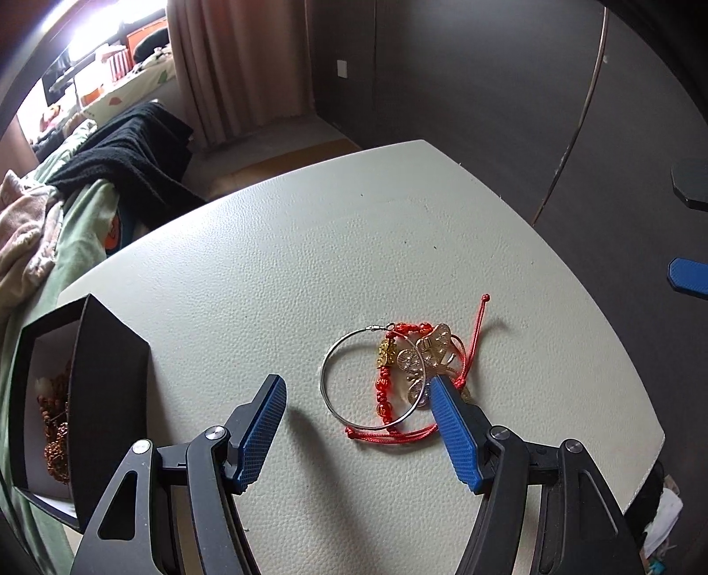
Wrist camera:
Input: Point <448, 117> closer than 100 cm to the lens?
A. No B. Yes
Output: B
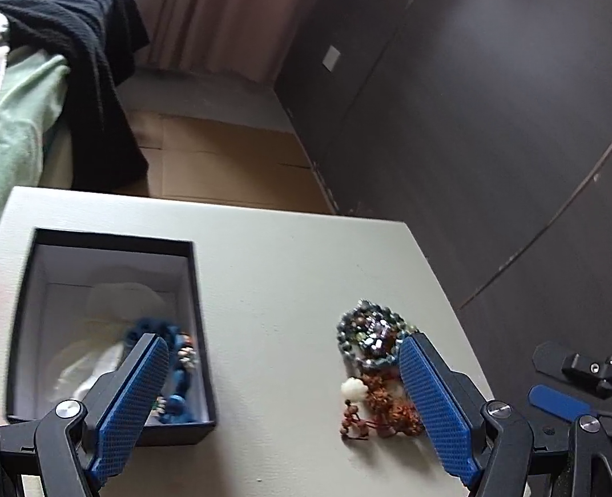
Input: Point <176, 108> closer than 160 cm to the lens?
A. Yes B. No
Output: A
